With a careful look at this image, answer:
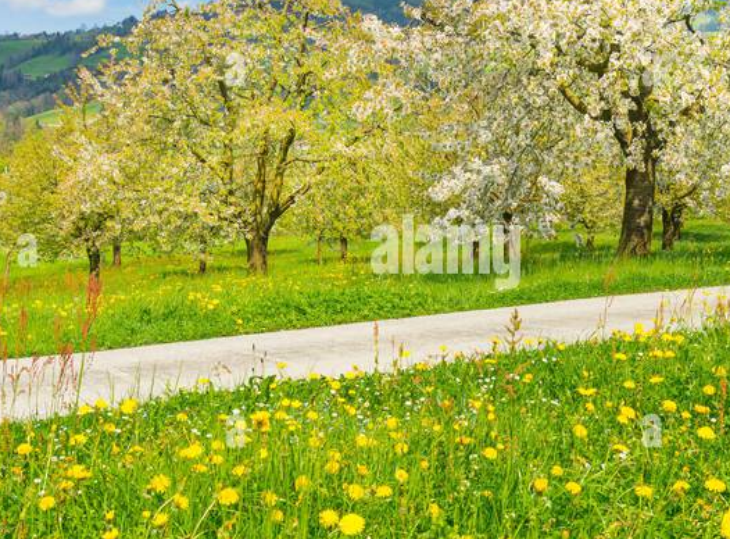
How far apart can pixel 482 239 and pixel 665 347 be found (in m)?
13.3

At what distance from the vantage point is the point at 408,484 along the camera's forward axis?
459cm

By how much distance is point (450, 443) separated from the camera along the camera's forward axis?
527cm

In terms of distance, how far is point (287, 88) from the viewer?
27651 mm

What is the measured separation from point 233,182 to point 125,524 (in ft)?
81.3

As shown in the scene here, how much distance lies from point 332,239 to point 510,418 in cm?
5515

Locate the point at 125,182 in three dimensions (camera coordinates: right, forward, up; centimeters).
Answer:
(-841, 3017, 302)

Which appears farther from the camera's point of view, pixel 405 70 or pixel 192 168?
pixel 192 168

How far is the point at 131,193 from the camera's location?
95.2 feet

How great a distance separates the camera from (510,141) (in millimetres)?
19920

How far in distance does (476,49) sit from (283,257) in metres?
43.4

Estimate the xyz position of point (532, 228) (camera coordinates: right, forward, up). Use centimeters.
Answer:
(485, 2290, 115)

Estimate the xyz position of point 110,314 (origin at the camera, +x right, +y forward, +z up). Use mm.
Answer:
(-3886, 12984, -731)

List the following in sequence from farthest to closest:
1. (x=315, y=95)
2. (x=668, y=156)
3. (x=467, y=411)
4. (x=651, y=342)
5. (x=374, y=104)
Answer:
(x=315, y=95)
(x=374, y=104)
(x=668, y=156)
(x=651, y=342)
(x=467, y=411)

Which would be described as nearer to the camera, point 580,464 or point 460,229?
point 580,464

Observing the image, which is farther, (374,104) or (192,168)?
(192,168)

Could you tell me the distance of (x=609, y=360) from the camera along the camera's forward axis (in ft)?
24.6

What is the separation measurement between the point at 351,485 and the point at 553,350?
425 centimetres

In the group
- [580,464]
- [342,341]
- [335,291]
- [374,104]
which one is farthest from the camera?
[374,104]

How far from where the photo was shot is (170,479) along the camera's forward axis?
457 cm

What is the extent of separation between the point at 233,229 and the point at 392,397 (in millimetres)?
22780

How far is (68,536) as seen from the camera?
13.9ft

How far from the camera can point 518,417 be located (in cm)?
582
